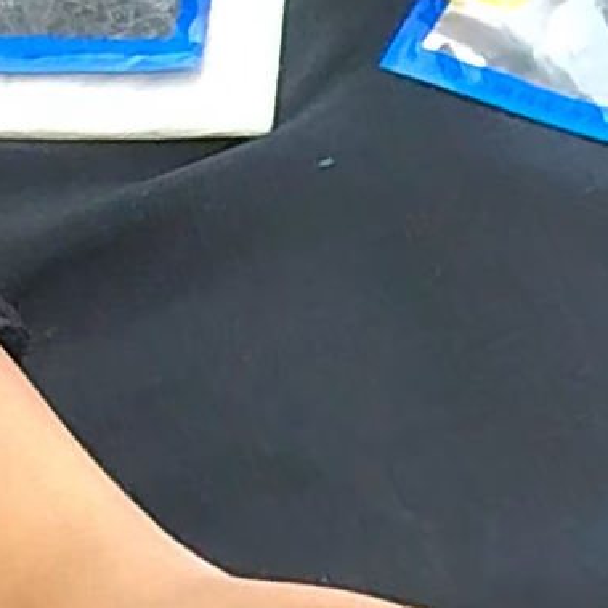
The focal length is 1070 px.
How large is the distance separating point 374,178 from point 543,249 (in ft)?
0.174

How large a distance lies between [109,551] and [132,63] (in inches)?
7.87

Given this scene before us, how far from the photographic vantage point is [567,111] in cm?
34.2

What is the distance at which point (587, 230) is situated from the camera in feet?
1.024

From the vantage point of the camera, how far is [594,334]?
295 mm

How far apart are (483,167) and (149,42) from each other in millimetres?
117

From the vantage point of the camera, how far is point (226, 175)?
315 mm

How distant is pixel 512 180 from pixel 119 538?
17.8 centimetres

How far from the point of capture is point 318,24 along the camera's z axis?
1.207 ft

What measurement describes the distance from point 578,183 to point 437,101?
52 millimetres

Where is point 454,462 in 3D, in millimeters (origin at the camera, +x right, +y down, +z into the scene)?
(37, 39, 273)

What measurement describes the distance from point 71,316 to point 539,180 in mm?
144

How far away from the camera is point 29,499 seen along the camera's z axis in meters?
0.200

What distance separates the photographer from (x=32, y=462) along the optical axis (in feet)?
0.682

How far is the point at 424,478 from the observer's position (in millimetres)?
269

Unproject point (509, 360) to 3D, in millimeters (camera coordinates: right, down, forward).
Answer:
(54, 15, 289)

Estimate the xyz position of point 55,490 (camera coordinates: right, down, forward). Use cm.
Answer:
(-4.7, 3.5, 20.2)

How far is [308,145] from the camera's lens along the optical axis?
0.327 metres
